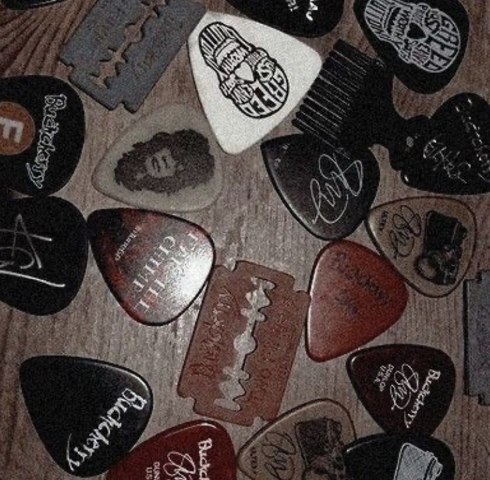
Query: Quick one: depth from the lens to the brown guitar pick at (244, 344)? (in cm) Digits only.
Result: 30.6
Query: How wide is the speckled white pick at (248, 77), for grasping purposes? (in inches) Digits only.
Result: 1.1
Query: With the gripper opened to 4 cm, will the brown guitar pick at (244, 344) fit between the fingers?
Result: Yes.
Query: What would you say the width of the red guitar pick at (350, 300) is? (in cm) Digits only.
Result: 2.8
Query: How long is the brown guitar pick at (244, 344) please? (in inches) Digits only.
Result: 1.4
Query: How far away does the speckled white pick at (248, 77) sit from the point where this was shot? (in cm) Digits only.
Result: 30.7
